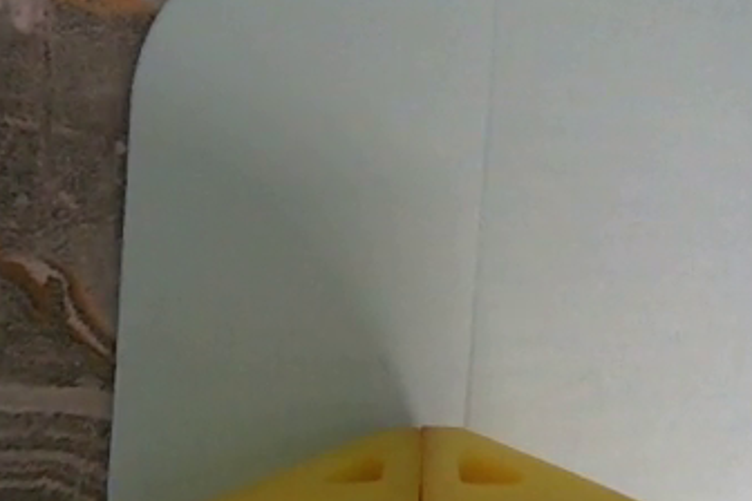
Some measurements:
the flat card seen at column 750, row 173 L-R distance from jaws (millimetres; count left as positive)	-44
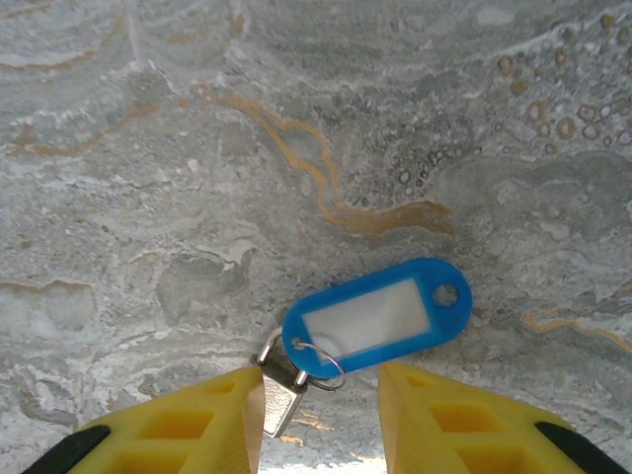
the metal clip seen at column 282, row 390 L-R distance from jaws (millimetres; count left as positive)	+11
